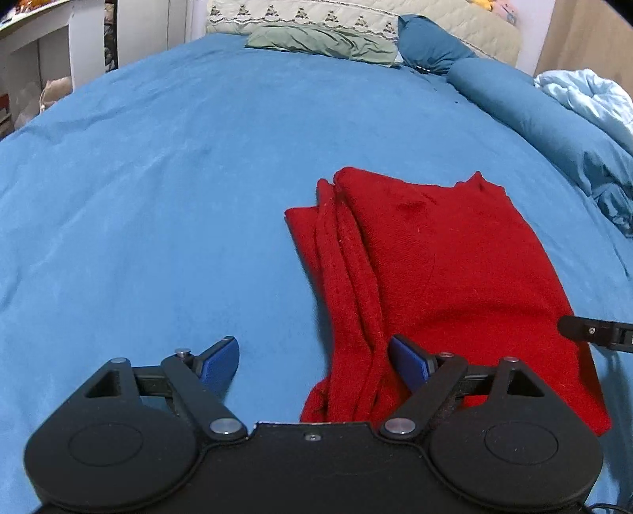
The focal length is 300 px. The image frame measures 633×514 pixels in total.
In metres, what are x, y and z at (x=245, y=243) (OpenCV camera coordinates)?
(-0.046, -0.019, 0.200)

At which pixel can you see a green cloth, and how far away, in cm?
(325,42), 90.9 cm

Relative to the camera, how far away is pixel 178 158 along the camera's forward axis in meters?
0.264

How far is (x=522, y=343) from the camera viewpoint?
0.146 meters

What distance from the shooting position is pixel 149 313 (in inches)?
6.01

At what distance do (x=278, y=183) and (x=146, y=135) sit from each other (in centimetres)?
20.5

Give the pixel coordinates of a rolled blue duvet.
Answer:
(554, 131)

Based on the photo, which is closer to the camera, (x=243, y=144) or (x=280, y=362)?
(x=280, y=362)

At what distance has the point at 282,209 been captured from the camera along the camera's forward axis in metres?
0.230

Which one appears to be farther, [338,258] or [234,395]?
[338,258]

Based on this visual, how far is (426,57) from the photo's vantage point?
1063mm

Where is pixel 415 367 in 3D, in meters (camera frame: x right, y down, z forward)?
(0.041, 0.037, 0.105)

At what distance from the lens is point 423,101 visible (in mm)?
622

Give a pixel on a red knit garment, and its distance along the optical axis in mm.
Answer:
(435, 269), 164 mm

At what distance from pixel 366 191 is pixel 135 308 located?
0.559 ft

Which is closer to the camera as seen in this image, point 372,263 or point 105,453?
point 105,453

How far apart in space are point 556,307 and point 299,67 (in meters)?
0.790

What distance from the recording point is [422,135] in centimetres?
41.5

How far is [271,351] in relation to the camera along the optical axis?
152 millimetres

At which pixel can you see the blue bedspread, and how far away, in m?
(158, 198), 0.220 m

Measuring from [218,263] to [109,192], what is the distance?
147mm
